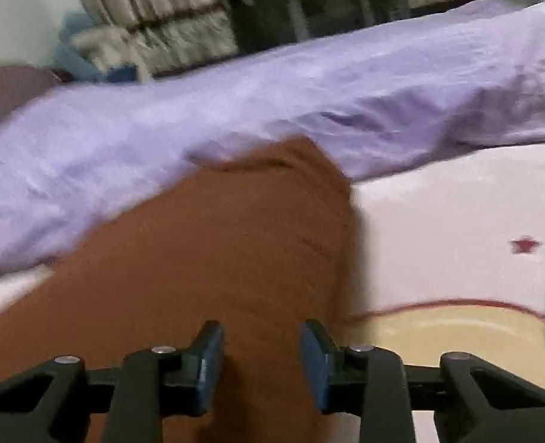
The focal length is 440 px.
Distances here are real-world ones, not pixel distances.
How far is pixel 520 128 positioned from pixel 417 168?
14.9 cm

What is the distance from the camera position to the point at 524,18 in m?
0.67

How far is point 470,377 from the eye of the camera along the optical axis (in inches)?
3.20

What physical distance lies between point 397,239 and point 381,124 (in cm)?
20.4

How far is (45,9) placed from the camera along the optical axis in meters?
2.35

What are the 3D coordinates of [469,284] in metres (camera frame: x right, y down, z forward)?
(0.152, 0.048, 0.317)

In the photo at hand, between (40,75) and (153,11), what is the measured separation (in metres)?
0.73

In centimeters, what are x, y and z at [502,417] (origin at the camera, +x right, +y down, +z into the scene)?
(3.9, 3.3, 6.3)

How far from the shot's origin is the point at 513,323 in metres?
0.27

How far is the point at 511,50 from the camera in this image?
2.011 feet

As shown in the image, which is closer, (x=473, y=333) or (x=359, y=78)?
(x=473, y=333)

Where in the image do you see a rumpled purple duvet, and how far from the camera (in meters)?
[376,95], 0.565 meters

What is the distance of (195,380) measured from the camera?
3.68 inches

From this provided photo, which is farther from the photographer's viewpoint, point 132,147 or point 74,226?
point 132,147

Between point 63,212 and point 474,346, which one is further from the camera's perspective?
point 63,212

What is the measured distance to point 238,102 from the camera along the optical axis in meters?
0.78

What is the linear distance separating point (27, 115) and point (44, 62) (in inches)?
46.46

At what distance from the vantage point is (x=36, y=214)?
62.0 cm
